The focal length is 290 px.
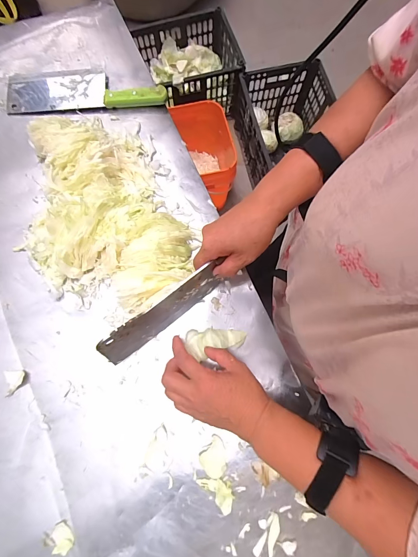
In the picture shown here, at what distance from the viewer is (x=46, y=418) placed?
41.5 cm

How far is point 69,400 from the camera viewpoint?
1.378 ft

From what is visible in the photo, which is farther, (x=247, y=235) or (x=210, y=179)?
(x=210, y=179)

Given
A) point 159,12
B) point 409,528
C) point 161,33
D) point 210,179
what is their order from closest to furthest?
point 409,528 < point 210,179 < point 161,33 < point 159,12

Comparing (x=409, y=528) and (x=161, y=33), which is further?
(x=161, y=33)

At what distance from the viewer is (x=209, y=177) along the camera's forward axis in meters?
0.995

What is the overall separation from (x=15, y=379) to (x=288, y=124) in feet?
4.344

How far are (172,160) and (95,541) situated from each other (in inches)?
22.04

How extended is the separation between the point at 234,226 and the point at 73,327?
0.953 ft

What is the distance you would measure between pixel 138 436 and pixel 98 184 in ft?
1.214

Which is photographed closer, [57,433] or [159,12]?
[57,433]

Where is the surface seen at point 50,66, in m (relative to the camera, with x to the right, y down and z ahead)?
(-0.300, -0.402, 0.534)

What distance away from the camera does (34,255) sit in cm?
44.4

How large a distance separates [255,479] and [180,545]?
123 mm

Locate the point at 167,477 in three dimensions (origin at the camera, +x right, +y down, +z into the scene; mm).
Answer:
(-56, 266, 401)

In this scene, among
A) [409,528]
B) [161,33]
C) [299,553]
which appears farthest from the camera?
[161,33]

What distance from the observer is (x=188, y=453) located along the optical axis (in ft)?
1.328

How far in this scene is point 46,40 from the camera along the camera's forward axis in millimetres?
548

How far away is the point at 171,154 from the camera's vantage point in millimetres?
502

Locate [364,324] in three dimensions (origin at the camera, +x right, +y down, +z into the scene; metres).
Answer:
(0.118, 0.035, 0.226)

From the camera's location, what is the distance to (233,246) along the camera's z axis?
0.338 metres

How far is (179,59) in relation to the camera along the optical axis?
128.7 centimetres

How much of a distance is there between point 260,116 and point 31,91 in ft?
3.282
